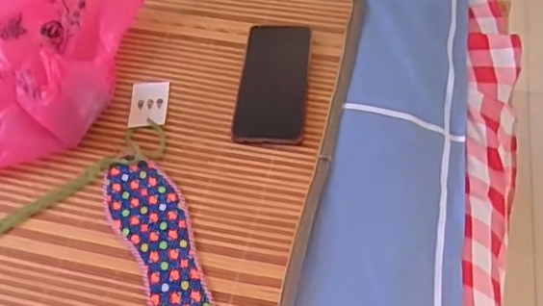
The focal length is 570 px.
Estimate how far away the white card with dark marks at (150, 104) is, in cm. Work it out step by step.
Opposite edges: (147, 82), (147, 126)
Real size across the view ≈ 4.9 cm
Size in pixels = 126 - 82 = 44 px
Distance from the camera = focal length · real size / size in pixels = 570 · 4.9 / 44 = 63.5 cm
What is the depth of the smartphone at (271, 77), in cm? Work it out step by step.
Opposite edges: (276, 26), (266, 143)
Real size across the view ≈ 13.2 cm
Size in pixels = √((276 - 266)² + (143 - 26)²) = 117 px
Distance from the camera = focal length · real size / size in pixels = 570 · 13.2 / 117 = 64.3 cm
